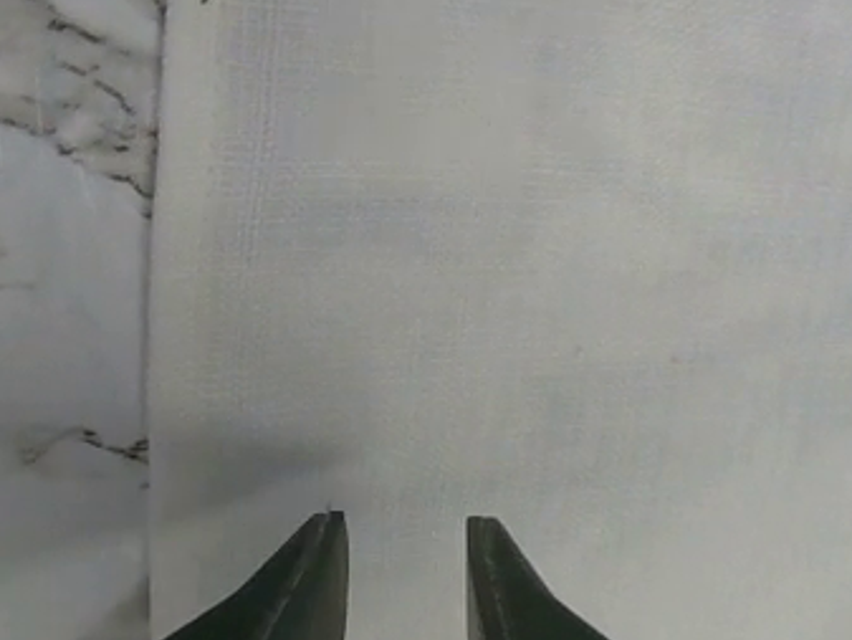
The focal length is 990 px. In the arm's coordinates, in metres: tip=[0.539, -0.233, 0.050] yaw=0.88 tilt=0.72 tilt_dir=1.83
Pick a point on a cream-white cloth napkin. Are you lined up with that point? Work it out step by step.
Cream-white cloth napkin: at (706, 185)
Going straight down, the gripper lands at: (347, 484)
Error right in the image ≈ 0.070 m
Error up in the image ≈ 0.047 m
Image right, in the arm's axes = (cos(yaw), sin(yaw)) = (cos(0.88), sin(0.88)) = (0.637, 0.771)
Image up, in the arm's axes = (-sin(yaw), cos(yaw)) = (-0.771, 0.637)
Move = error right · image right + error up · image up = 0.070 · (0.637, 0.771) + 0.047 · (-0.771, 0.637) = (0.008, 0.084) m
New position = tip + move = (0.539, -0.233) + (0.008, 0.084) = (0.547, -0.149) m
Distance to move = √(0.008² + 0.084²) = 0.084 m
Lined up (within 0.02 m)? 0.084 ≥ 0.02, so no
